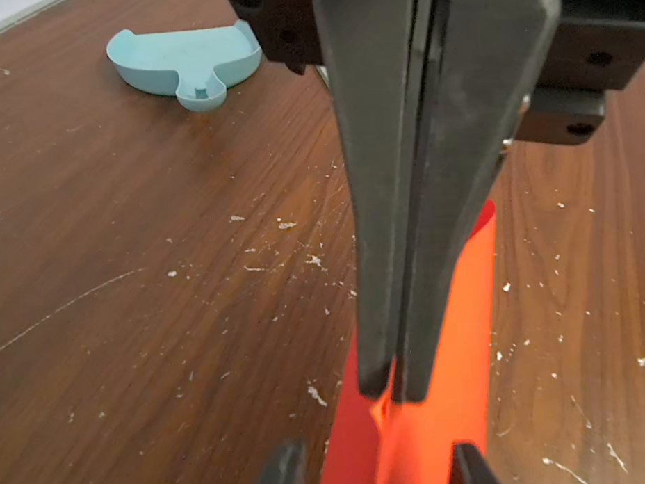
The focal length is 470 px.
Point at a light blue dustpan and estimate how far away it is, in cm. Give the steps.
Position in the image: (185, 63)
Endpoints: (120, 74), (259, 63)
Size in pixels = sqrt((259 - 120)^2 + (74 - 63)^2) = 139 px
Physical size: about 12.1 cm
Depth = focal length * physical size / size in pixels = 470 * 12.1 / 139 = 40.9 cm
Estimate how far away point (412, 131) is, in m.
0.092
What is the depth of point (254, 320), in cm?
27.7
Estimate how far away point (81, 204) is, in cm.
32.7
